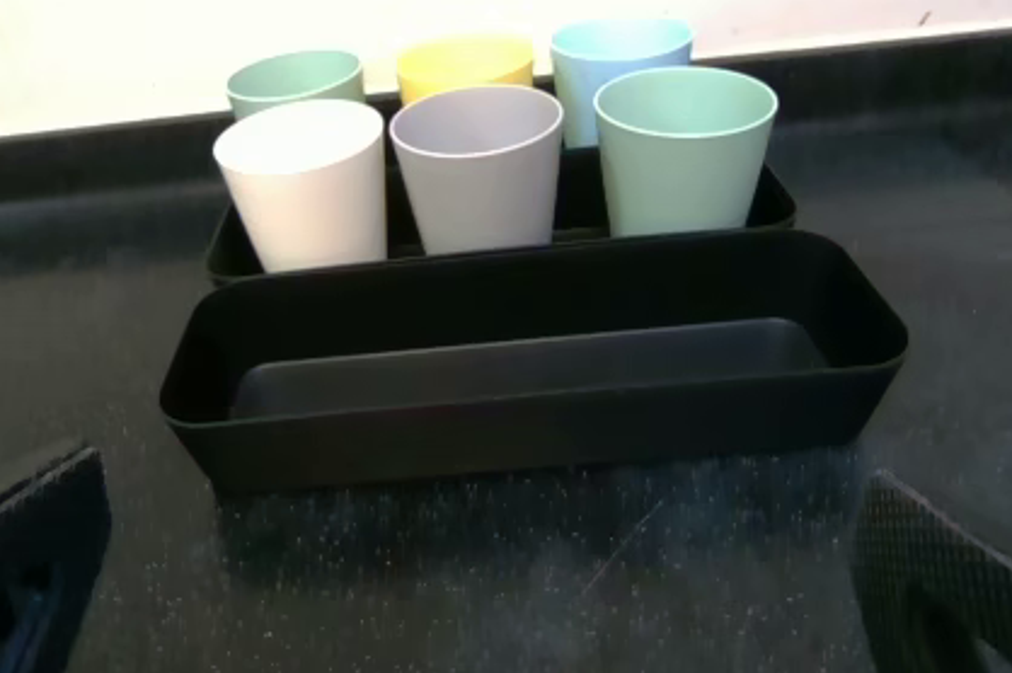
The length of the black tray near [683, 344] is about 26 centimetres.
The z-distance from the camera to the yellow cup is 42 centimetres.
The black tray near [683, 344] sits 33 centimetres from the camera.
